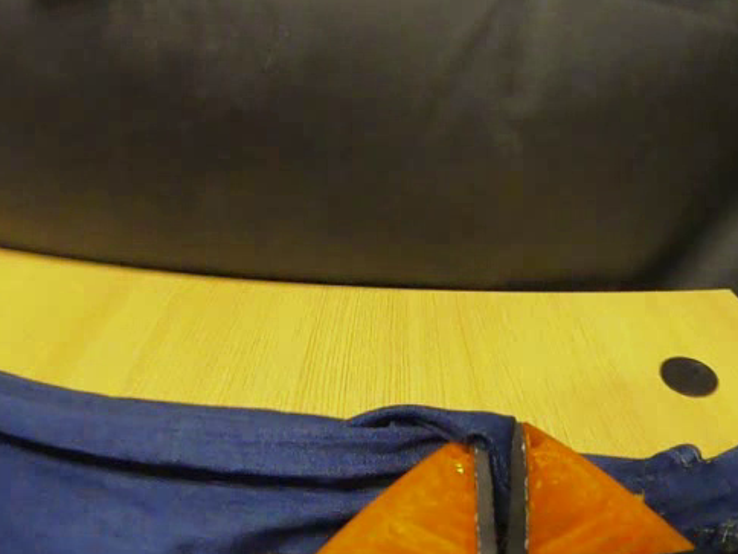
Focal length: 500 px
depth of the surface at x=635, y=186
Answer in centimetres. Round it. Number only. 41
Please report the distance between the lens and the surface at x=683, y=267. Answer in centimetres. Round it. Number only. 48
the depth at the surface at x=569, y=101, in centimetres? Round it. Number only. 36
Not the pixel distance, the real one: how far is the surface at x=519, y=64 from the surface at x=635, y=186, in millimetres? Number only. 182
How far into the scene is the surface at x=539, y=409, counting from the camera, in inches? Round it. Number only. 13
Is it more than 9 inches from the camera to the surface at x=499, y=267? yep
